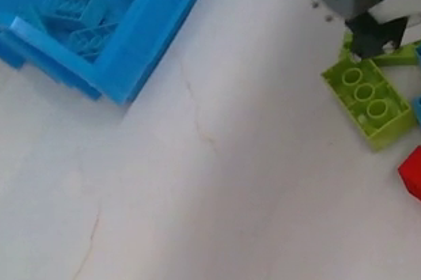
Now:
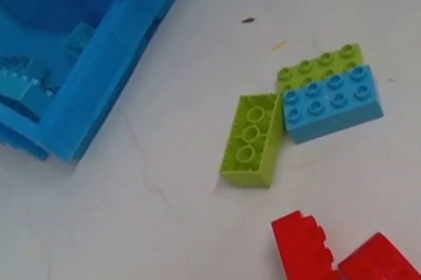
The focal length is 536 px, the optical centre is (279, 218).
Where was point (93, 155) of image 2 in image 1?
[145, 99]
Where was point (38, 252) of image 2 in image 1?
[89, 193]
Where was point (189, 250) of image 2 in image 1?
[239, 204]
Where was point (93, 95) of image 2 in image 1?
[148, 37]
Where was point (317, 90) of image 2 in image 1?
hidden
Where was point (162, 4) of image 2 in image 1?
out of view
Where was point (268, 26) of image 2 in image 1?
out of view
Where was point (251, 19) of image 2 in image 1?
out of view
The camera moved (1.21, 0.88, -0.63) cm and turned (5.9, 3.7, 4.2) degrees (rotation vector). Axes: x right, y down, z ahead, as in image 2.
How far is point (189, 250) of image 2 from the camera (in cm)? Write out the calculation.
In image 1: (239, 204)
Lens distortion: small
Corrected for the turn = (239, 204) rotated by (-5.9, -3.7, -4.2) degrees = (205, 264)
Parallax in x = 205 - 189 = 16 px
Pixels from centre = 205 - 279 = -74 px
Depth = (focal length * move right - pixels from centre * move ahead) / parallax = (536 * 1.21 - (-74) * (-0.63)) / 16 = (648.56 - 46.62) / 16 = 601.94 / 16 = 37.6 cm
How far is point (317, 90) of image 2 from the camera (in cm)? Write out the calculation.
In image 1: hidden, so can't triangulate
Depth by eye ≈ 36.0 cm
